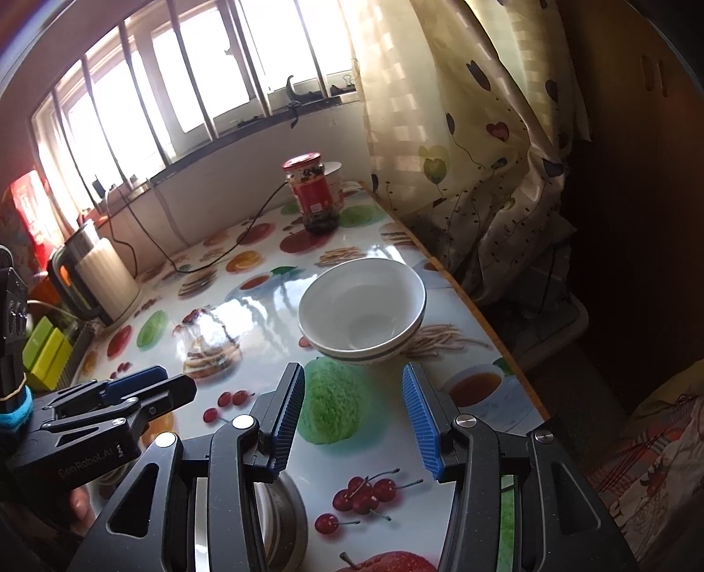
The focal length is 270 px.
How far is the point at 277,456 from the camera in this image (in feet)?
0.23

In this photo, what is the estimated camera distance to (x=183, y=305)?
41.5 cm

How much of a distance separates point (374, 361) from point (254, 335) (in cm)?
17.6

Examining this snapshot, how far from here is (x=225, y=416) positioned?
0.786 feet

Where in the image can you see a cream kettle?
(104, 279)

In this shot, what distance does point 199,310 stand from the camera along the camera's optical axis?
1.275 ft

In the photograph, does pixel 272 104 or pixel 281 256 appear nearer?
pixel 281 256

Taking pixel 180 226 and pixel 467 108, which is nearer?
pixel 467 108

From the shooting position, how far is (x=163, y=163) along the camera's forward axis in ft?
1.61

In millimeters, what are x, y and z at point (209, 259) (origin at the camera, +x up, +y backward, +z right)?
(87, -522, -306)

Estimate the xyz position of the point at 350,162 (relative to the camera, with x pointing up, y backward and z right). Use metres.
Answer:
(0.333, -0.599, -0.003)

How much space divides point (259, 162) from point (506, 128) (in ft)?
1.80

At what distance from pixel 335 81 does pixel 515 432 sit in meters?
0.74

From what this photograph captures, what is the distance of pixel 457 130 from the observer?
41.7 centimetres

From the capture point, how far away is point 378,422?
0.20 metres

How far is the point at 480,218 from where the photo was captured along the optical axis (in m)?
0.45

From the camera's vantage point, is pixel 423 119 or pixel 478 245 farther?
pixel 478 245

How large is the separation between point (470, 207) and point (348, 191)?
27.2 cm
